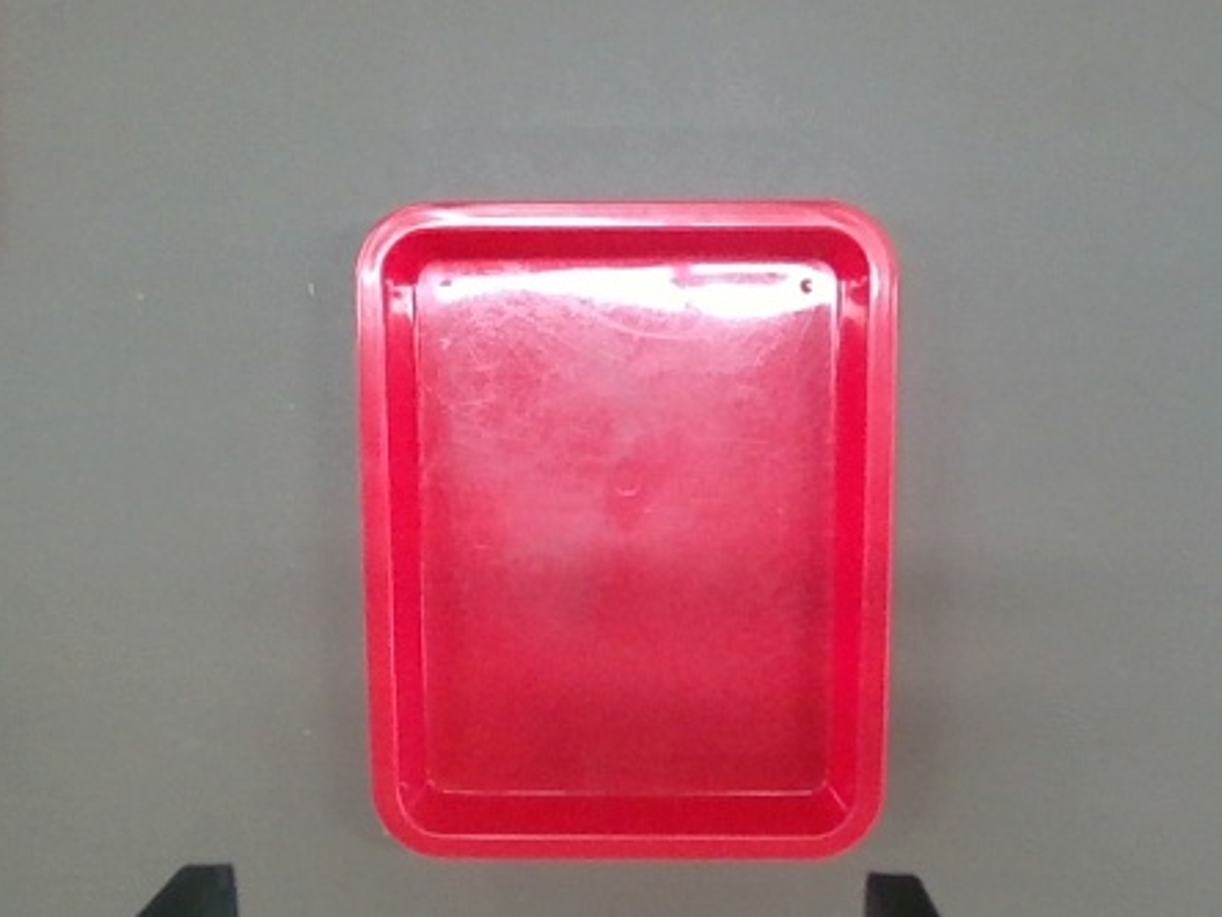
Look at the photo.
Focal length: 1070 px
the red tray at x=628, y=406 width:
263 millimetres.
